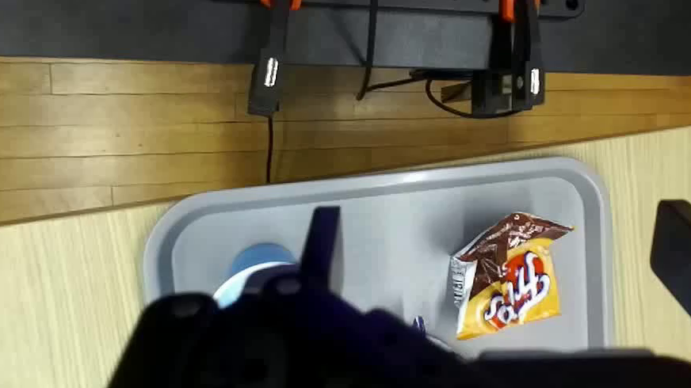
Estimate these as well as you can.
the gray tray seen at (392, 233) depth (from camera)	510 mm
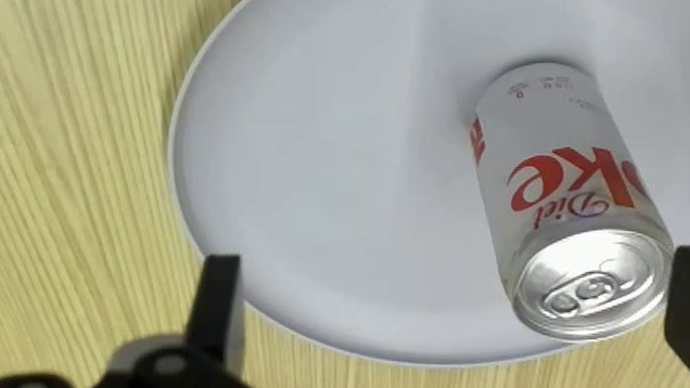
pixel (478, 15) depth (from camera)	318 mm
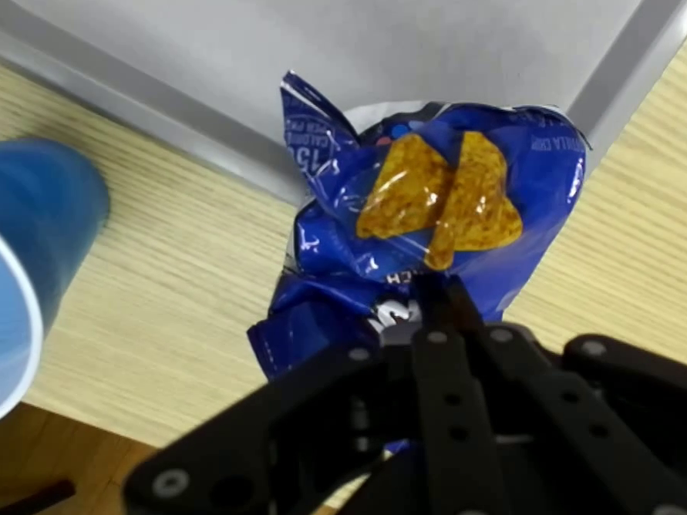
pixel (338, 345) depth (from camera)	123 mm
